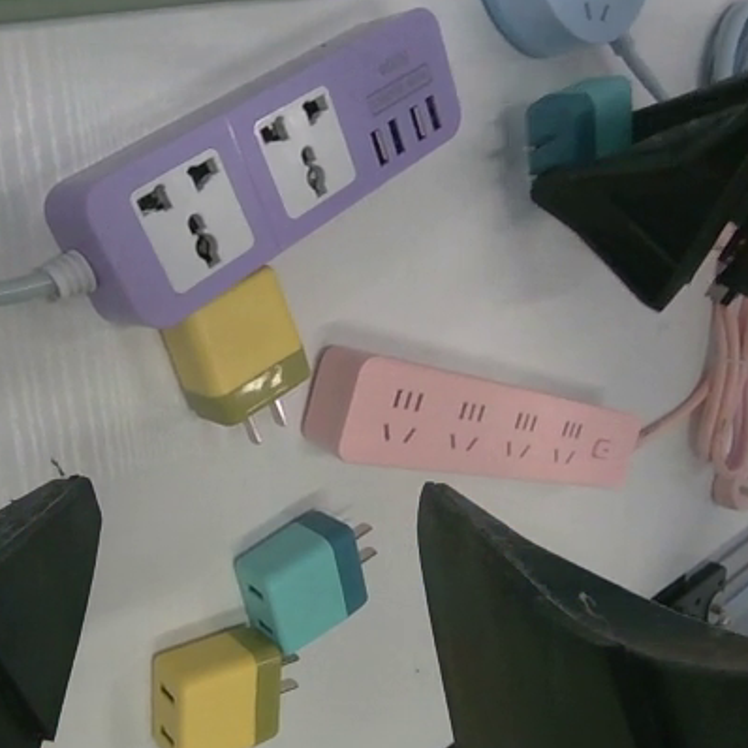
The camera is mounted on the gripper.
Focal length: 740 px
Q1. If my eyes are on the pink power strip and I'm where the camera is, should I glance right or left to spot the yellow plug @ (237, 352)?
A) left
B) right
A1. A

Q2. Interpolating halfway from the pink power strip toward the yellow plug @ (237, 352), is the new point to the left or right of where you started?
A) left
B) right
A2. A

